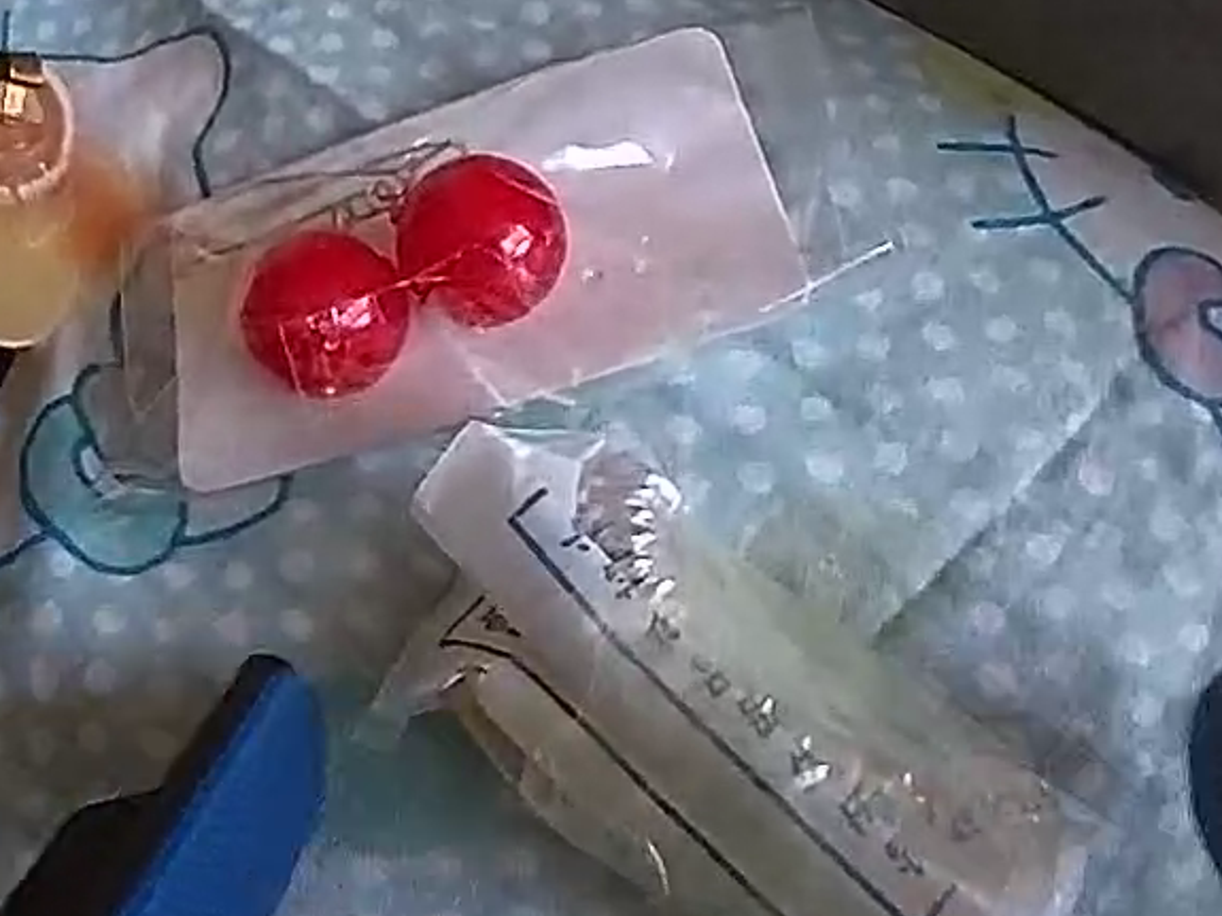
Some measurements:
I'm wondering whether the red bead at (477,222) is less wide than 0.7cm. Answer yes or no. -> no
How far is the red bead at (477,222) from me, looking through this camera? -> ~12cm
